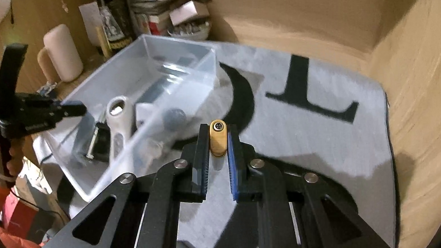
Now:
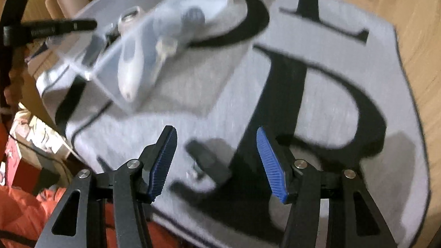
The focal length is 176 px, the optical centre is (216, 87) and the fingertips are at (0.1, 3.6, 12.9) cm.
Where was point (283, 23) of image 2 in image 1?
[268, 113]
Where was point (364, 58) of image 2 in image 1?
[349, 140]
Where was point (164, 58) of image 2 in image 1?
[150, 160]
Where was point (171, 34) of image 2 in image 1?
[156, 136]
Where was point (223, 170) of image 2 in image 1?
out of view
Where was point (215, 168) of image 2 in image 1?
out of view
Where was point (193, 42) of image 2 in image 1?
[178, 141]
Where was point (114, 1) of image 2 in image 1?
[102, 81]
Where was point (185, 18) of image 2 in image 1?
[167, 121]
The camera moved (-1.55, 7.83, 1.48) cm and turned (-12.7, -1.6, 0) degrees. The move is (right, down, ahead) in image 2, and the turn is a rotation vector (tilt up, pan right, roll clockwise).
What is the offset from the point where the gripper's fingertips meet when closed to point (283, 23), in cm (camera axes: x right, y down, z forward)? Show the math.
Same point in image 1: (268, 113)
Lens distortion: too large to triangulate
Depth by eye ~ 23.5 cm
Right of the camera ~ 10.1 cm
Down from the camera ~ -9.6 cm
Offset = (right, down, depth) - fingertips = (10.1, -9.6, 23.5) - (0.1, 3.6, 12.9) = (10.0, -13.2, 10.6) cm
Between the fingers? no
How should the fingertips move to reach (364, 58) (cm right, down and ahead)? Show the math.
Same point in image 1: (349, 140)
Lens distortion: too large to triangulate
Depth by eye ~ 18.4 cm
Right of the camera ~ 21.7 cm
Down from the camera ~ -4.2 cm
Offset = (right, down, depth) - fingertips = (21.7, -4.2, 18.4) - (0.1, 3.6, 12.9) = (21.6, -7.8, 5.5) cm
Between the fingers? no
